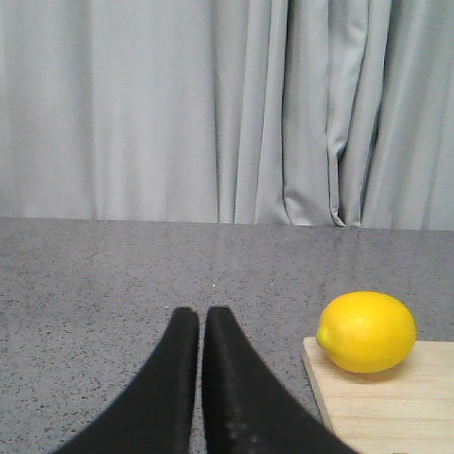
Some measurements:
<question>Please check if the lemon near <369, 331>'s width goes beyond 5.8 centimeters. True or false?</question>
<answer>true</answer>
<question>How far off is the lemon near <369, 331> from whoever took this picture?</question>
<answer>37.2 centimeters</answer>
